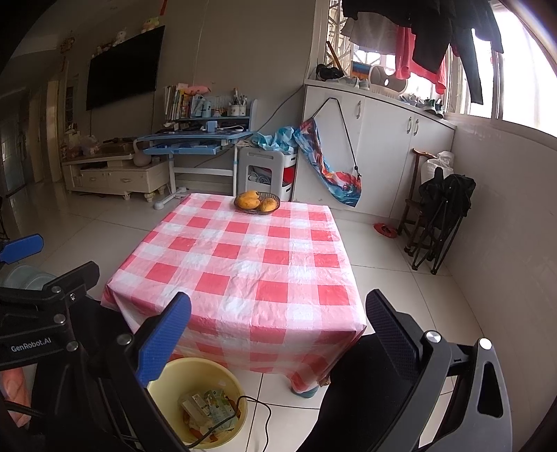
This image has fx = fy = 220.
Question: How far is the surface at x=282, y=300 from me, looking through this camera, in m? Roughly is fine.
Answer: 0.4 meters.

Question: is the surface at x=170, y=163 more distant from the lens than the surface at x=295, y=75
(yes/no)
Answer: Yes.

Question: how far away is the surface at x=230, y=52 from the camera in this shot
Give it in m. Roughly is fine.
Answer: The camera is 1.3 meters from the surface at x=230, y=52.

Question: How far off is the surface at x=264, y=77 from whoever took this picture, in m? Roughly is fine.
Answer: 1.4 meters or so.

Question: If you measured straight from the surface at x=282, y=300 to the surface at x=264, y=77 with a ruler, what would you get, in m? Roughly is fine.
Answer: About 1.7 meters apart.

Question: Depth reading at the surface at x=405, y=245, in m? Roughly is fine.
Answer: Depth: 1.5 meters.

